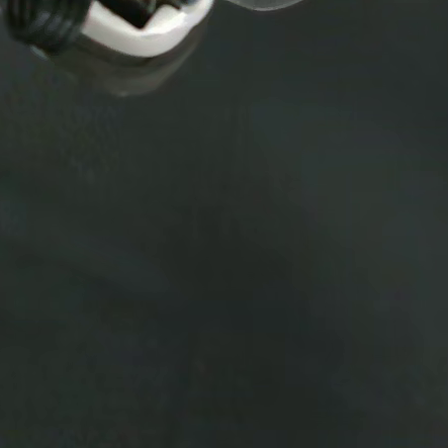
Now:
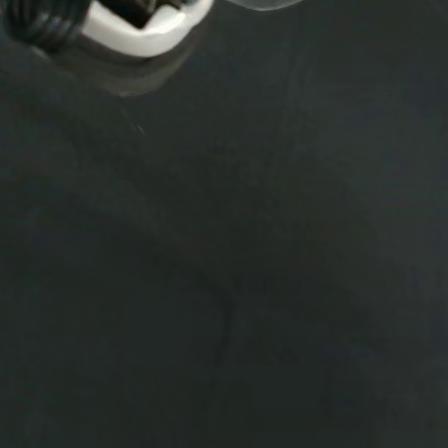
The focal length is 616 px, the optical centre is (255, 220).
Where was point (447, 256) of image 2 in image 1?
[409, 265]
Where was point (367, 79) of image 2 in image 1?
[318, 102]
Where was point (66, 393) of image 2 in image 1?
[33, 435]
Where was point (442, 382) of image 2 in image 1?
[412, 388]
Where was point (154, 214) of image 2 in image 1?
[111, 254]
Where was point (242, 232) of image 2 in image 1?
[201, 262]
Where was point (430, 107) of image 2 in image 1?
[383, 123]
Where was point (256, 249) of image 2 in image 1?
[216, 277]
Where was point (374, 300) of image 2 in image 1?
[338, 315]
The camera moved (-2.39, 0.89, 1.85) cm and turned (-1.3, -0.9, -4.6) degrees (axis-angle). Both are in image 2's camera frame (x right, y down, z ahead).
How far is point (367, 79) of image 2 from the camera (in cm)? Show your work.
Match in image 1: (318, 102)
Lens distortion: small
With the camera's turn undone = (318, 102) rotated by (1.3, 0.9, 4.6) degrees = (338, 93)
Parallax in x = 338 - 367 = -29 px
Pixels from centre = 338 - 255 = 83 px
Depth = (focal length · move right - pixels from centre · move ahead) / parallax = (616 · (-2.39) - 83 · 1.85) / (-29) = (-1472.24 - 153.55) / (-29) = -1625.79 / (-29) = 56.1 cm
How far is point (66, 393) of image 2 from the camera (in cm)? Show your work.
Match in image 1: (33, 435)
Lens distortion: small
With the camera's turn undone = (33, 435) rotated by (1.3, 0.9, 4.6) degrees = (30, 400)
Parallax in x = 30 - 66 = -36 px
Pixels from centre = 30 - 255 = -225 px
Depth = (focal length · move right - pixels from centre · move ahead) / parallax = (616 · (-2.39) - (-225) · 1.85) / (-36) = (-1472.24 - (-416.25)) / (-36) = -1055.99 / (-36) = 29.3 cm
